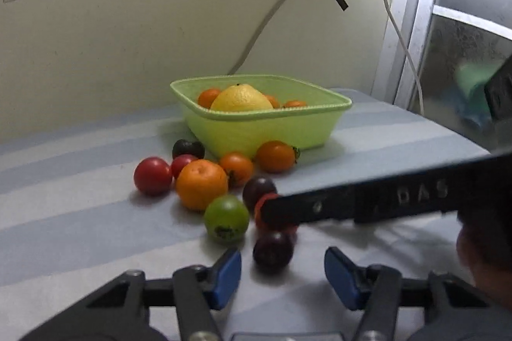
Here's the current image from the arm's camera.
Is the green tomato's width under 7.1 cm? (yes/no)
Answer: yes
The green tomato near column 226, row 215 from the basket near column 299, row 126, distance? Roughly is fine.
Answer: 14 cm
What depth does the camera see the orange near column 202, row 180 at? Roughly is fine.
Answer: 19 cm
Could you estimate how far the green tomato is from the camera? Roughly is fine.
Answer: 17 cm
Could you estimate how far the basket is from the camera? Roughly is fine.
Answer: 28 cm
